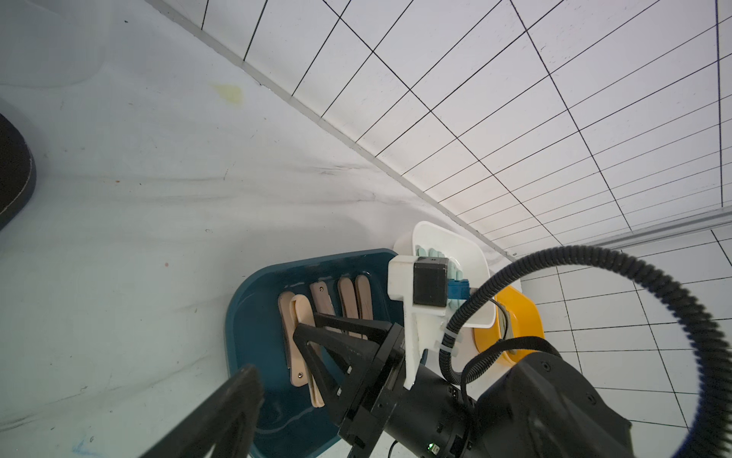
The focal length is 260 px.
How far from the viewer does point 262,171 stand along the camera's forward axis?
345mm

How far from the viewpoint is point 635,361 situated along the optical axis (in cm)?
64.3

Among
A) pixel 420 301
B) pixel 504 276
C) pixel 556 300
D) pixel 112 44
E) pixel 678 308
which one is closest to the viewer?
pixel 678 308

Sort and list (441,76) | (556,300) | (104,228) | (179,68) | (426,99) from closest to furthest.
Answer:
1. (104,228)
2. (179,68)
3. (441,76)
4. (426,99)
5. (556,300)

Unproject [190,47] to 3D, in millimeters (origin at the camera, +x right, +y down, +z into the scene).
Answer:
(-240, -218, 327)

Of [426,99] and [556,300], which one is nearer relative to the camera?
[426,99]

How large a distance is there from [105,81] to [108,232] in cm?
14.9

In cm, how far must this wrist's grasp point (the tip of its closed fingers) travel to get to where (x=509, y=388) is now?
4.7

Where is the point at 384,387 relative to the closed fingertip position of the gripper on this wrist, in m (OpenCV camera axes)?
(0.004, 0.055, 0.089)

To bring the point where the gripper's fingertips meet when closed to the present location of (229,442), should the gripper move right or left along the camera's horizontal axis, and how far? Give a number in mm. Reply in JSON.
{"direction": "left", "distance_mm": 48}

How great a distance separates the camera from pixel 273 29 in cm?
35.9

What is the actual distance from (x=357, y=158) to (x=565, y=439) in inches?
18.09

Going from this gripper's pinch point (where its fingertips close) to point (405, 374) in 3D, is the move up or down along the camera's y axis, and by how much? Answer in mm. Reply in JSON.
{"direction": "down", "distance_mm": 52}

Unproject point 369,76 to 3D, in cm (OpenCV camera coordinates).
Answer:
(-1.5, -22.6, 40.7)

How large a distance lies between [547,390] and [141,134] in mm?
376

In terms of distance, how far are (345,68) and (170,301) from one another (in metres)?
0.365

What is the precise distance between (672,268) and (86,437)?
1.067 m

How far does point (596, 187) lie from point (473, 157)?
0.993ft

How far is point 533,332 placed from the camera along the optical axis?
66.9cm

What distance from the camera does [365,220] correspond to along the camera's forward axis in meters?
0.447

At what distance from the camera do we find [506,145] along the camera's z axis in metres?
0.502

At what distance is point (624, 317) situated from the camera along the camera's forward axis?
2.250 ft

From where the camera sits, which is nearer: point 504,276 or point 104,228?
point 504,276

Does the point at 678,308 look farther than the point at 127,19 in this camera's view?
No

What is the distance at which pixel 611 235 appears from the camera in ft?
2.419

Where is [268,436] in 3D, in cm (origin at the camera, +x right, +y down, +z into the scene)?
(-10.9, 19.1, 25.4)

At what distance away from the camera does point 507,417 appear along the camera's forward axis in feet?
0.499
